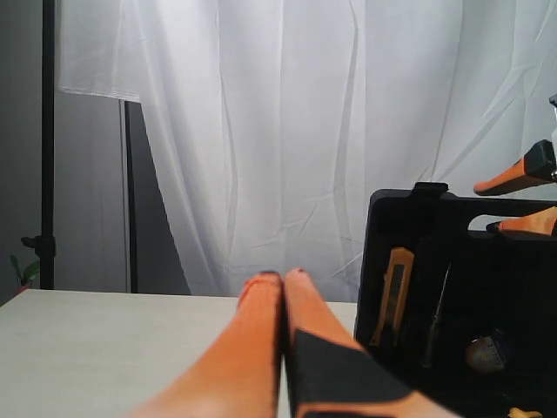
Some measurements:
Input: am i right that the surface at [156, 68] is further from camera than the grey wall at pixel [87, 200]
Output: Nope.
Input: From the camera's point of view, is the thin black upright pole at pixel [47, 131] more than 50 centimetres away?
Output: Yep.
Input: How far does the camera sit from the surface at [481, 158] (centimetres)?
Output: 68.0 centimetres.
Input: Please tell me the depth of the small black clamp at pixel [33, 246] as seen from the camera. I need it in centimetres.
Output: 82.0 centimetres.
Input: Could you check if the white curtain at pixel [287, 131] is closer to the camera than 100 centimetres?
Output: Yep.
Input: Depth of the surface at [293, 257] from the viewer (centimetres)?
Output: 74.8 centimetres.
